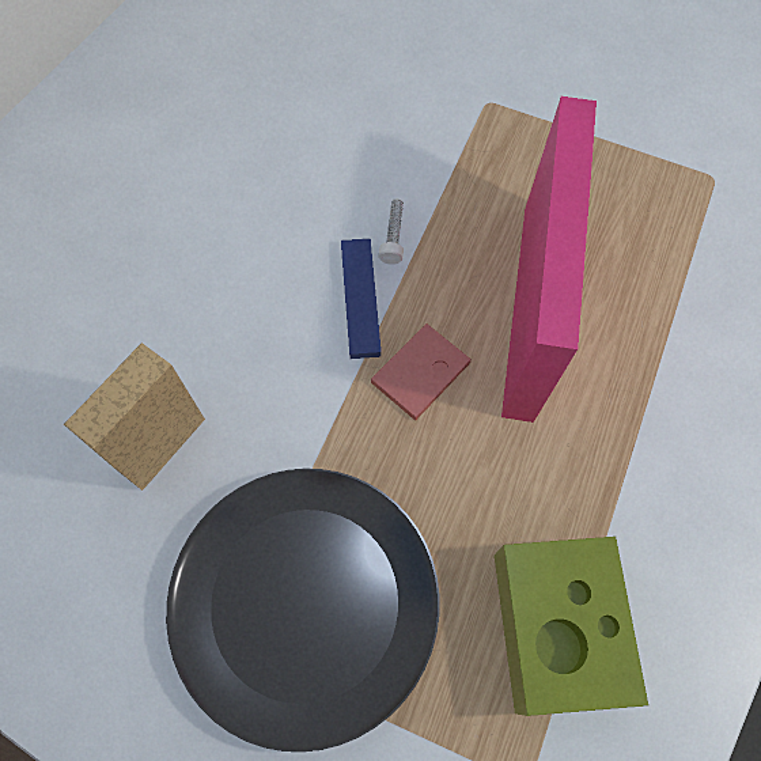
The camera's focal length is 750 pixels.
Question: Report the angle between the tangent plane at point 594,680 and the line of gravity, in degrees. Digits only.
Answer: 90

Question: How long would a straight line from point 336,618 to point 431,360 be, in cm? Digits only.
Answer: 23.2

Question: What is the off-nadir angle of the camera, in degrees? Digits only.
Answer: 22

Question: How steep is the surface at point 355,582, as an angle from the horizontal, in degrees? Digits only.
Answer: 0

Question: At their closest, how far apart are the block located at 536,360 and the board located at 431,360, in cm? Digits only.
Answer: 3.3

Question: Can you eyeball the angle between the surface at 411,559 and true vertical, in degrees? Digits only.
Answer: 69

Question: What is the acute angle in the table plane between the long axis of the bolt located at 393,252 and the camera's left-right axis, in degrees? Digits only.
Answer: 83

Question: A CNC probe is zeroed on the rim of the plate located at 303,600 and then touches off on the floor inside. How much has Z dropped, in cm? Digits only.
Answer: 1.3

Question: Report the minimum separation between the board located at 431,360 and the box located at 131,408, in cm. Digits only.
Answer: 14.7

